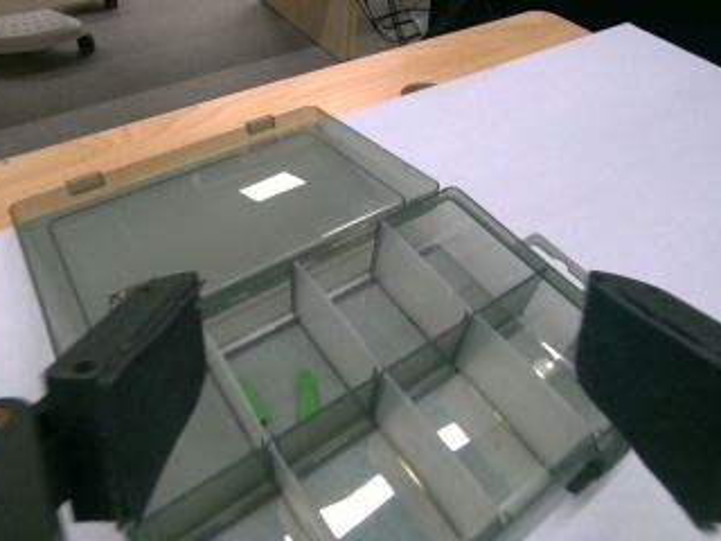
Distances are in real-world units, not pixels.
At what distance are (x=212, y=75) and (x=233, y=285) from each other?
154.2 cm

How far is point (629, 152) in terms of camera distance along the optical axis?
36.2 cm

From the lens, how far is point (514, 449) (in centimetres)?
21.1

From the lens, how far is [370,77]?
438 millimetres

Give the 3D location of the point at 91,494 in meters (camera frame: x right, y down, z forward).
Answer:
(-0.037, 0.030, 0.064)

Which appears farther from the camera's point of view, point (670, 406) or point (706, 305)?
point (706, 305)

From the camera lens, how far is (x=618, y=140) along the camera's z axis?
37.1 centimetres

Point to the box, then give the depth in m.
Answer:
[199, 213], 0.276 m

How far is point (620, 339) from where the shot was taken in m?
0.085

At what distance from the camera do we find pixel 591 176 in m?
0.340

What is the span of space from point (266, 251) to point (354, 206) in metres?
0.059

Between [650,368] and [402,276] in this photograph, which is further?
[402,276]

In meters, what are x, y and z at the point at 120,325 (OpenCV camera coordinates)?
(-0.037, 0.009, 0.074)

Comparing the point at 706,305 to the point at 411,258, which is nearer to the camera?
the point at 411,258

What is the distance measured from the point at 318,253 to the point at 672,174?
275 mm

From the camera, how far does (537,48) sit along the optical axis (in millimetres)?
494

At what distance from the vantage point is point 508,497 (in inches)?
7.82

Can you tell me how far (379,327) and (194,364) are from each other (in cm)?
15.7
